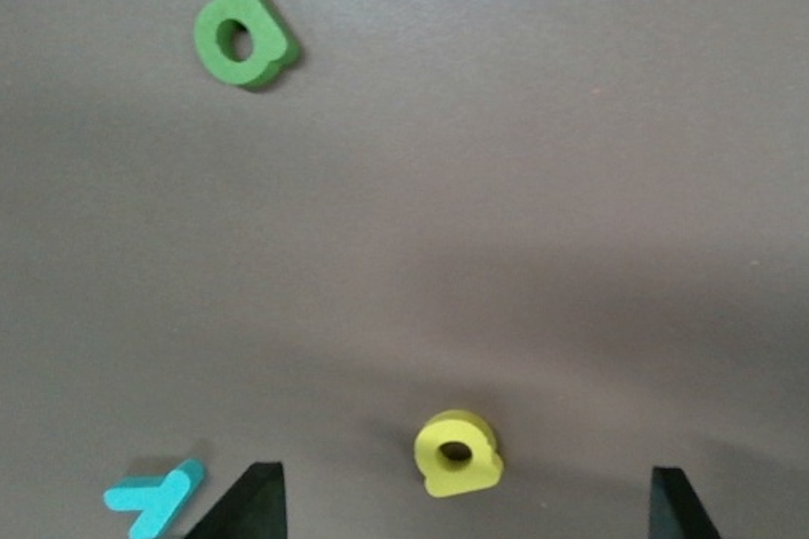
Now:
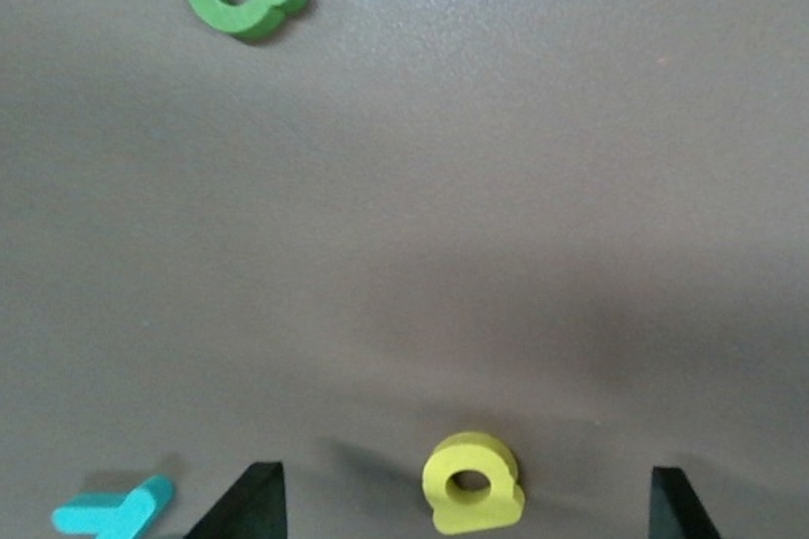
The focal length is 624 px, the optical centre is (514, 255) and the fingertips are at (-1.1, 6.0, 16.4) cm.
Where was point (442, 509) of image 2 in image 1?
[432, 475]
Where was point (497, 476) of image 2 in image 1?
[477, 446]
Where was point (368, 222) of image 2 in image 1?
[359, 236]
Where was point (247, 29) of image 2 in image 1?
[251, 81]
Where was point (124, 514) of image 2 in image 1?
[164, 492]
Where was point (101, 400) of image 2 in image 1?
[140, 396]
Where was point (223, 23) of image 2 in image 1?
[230, 76]
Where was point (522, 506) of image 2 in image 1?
[501, 470]
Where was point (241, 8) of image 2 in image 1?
[245, 64]
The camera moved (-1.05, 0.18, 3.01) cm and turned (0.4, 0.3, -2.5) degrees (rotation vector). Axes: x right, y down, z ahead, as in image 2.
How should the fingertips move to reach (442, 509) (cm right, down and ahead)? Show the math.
Same point in image 1: (432, 475)
Lens distortion: small
Corrected for the turn = (432, 475) rotated by (-0.4, -0.3, 2.5) degrees = (419, 476)
Shift in y = 476 - 509 = -33 px
Pixels from centre = 476 - 255 = 221 px
Depth = (focal length * move down - pixels from centre * move ahead) / shift = (624 * 0.18 - 221 * 3.01) / (-33) = (112.32 - 665.21) / (-33) = -552.89 / (-33) = 16.8 cm
Right of the camera = (x - centre x) * depth / focal length = (442 - 514) * 16.8 / 624 = -1.9 cm
Down from the camera = (y - centre y) * depth / focal length = (509 - 255) * 16.8 / 624 = 6.8 cm
From the fingertips = (right, down, depth) - fingertips = (-1.9, 6.8, 16.8) - (-1.1, 6.0, 16.4) = (-0.8, 0.8, 0.4) cm
Between the fingers? yes
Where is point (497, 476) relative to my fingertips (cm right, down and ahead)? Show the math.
Same point in image 1: (477, 446)
Lens distortion: small
Corrected for the turn = (477, 446) rotated by (-0.4, -0.3, 2.5) degrees = (465, 449)
Shift in x = 465 - 497 = -32 px
Pixels from centre = 465 - 514 = -49 px
Depth = (focal length * move right - pixels from centre * move ahead) / shift = (624 * (-1.05) - (-49) * 3.01) / (-32) = (-655.2 - (-147.49)) / (-32) = -507.71 / (-32) = 15.9 cm
Right of the camera = (x - centre x) * depth / focal length = (497 - 514) * 15.9 / 624 = -0.4 cm
Down from the camera = (y - centre y) * depth / focal length = (476 - 255) * 15.9 / 624 = 5.6 cm
From the fingertips = (right, down, depth) - fingertips = (-0.4, 5.6, 15.9) - (-1.1, 6.0, 16.4) = (0.7, -0.4, -0.5) cm
Between the fingers? yes
